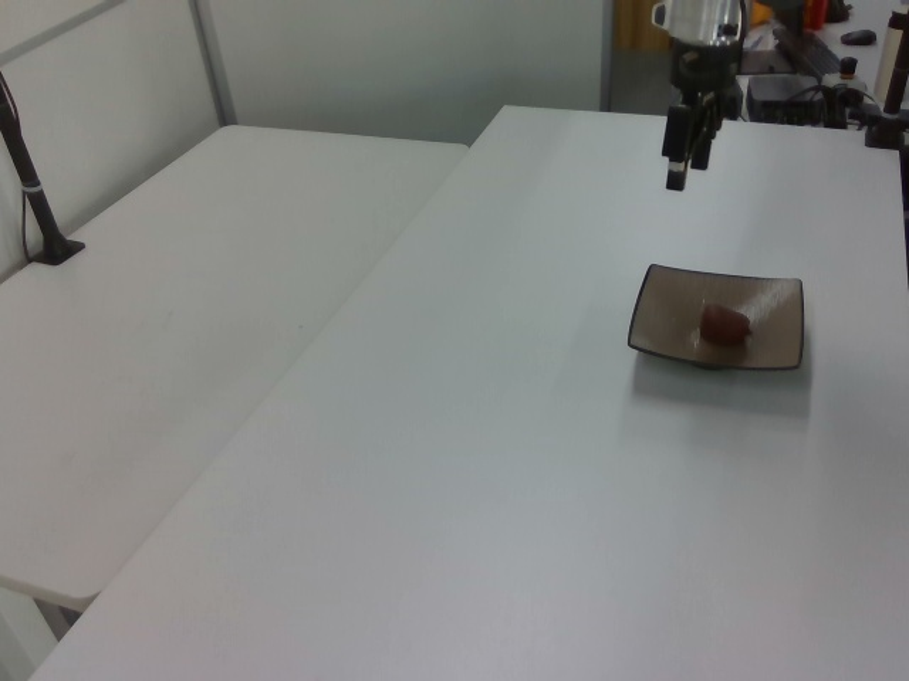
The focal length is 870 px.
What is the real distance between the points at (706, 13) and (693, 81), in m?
0.075
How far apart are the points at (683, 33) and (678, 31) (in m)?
0.009
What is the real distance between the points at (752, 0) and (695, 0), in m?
0.065
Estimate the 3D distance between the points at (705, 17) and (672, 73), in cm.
7.7
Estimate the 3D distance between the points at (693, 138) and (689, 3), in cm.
14.8
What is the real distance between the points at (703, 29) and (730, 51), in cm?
5.0
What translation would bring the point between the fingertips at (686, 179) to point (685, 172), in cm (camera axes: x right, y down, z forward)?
-1.6, 0.2, -5.4
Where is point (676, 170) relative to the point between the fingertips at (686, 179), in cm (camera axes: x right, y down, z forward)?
-2.6, 0.0, -5.4
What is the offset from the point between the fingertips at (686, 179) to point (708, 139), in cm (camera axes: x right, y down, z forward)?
3.0, -5.2, 1.0
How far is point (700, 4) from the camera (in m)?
0.938
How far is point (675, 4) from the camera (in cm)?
96.6
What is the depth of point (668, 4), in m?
0.995
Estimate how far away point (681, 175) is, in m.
1.020
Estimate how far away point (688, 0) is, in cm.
94.6
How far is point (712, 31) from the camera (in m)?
0.947
